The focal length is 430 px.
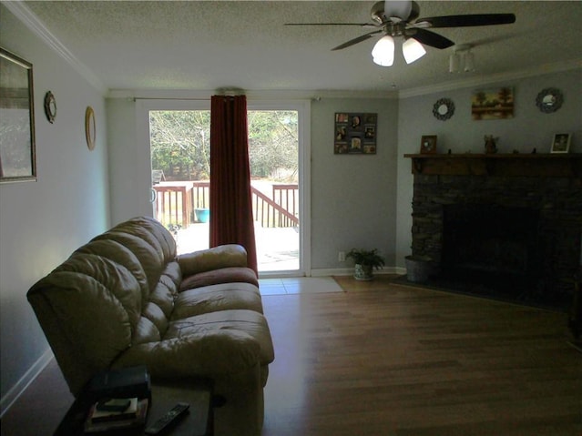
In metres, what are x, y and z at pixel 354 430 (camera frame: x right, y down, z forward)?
(0.33, 1.09, 2.23)

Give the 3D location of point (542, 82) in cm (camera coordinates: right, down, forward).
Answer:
(243, -131, 420)

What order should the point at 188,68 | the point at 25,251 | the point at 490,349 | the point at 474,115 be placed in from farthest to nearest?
the point at 474,115
the point at 188,68
the point at 490,349
the point at 25,251

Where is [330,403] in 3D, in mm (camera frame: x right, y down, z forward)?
(224, 1061, 2483)

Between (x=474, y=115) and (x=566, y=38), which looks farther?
(x=474, y=115)

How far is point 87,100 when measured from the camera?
411 centimetres

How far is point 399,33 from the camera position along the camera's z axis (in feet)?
8.01

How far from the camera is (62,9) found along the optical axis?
255cm

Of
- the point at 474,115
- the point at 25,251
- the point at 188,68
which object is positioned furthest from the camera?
the point at 474,115

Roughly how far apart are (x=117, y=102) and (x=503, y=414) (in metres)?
4.70

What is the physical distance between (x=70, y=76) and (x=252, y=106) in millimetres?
2060

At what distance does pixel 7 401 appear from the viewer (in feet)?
7.86

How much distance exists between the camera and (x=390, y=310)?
408 centimetres

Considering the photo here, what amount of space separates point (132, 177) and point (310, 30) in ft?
9.86

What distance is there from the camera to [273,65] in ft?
12.8

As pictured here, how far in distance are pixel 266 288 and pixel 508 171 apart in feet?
9.34

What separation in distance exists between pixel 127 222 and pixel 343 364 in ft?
5.92

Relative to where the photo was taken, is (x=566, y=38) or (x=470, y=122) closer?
(x=566, y=38)

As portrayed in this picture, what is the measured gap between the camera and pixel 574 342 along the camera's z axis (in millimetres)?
3277

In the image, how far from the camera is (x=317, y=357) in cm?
308

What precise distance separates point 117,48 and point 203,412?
114 inches

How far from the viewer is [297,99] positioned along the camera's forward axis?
5149 mm

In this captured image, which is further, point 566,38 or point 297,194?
point 297,194
